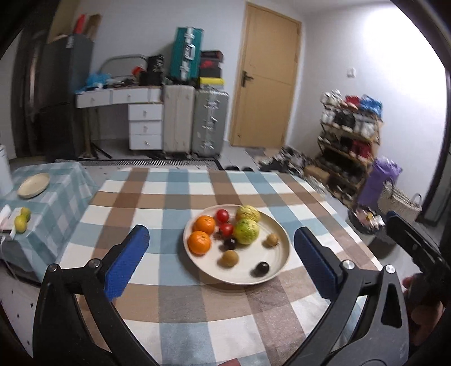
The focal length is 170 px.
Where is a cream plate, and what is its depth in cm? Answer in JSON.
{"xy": [251, 254], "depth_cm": 29.4}
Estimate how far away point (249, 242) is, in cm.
30.0
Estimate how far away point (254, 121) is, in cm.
240.0
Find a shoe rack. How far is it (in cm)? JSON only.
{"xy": [348, 184], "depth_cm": 134.6}
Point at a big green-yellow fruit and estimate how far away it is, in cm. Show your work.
Pixel: (246, 231)
Edges: (237, 240), (255, 222)
Span in pixels = sqrt((255 - 237)^2 + (240 - 222)^2) = 25 px
Real span ≈ 4.6 cm
Depth = focal length * real span / span in pixels = 170 * 4.6 / 25 = 31.3 cm
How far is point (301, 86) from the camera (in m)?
2.21
